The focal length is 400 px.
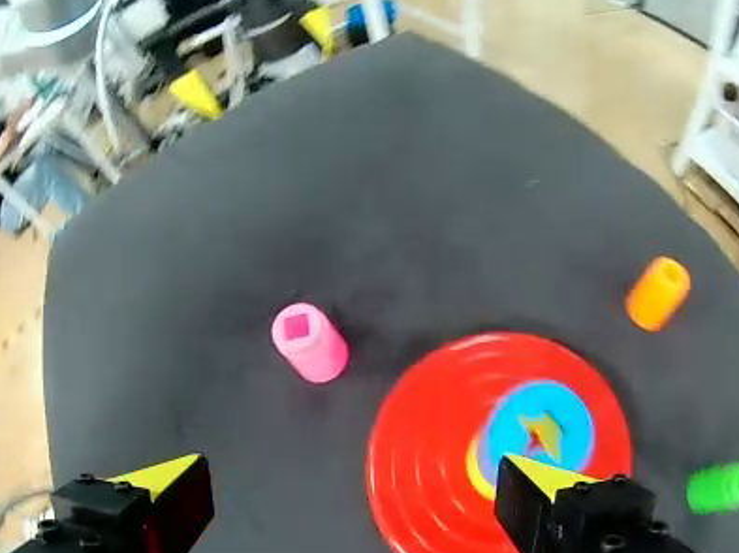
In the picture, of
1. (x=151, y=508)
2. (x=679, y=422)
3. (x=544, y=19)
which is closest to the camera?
(x=151, y=508)

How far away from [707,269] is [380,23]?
176.2cm

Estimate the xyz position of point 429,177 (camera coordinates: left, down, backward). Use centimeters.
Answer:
(-5.5, -9.2, -35.9)

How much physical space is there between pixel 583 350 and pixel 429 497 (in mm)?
146

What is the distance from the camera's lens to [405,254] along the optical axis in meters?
0.32

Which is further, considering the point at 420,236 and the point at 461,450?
the point at 420,236

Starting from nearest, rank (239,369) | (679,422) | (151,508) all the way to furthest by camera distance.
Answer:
1. (151,508)
2. (679,422)
3. (239,369)

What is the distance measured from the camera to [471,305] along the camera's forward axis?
28.4 cm

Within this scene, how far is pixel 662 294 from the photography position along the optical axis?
218 mm

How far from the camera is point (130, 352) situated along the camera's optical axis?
0.33 meters

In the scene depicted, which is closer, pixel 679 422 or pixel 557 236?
pixel 679 422

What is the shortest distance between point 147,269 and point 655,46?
2.96m

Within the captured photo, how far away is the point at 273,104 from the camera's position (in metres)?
0.49

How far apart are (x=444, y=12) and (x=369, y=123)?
100.17 inches

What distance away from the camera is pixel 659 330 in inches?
9.41

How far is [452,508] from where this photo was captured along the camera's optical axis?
19.4 centimetres

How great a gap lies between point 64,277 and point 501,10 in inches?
114.32

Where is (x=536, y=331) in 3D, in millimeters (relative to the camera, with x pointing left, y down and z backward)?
(-118, 37, -262)

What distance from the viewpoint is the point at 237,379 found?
0.29m

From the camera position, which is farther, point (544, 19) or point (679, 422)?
point (544, 19)

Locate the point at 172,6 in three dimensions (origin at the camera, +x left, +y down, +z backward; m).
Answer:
(0.154, -0.222, -0.235)

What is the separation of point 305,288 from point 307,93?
0.31 metres

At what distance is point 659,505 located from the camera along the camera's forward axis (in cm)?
17.8
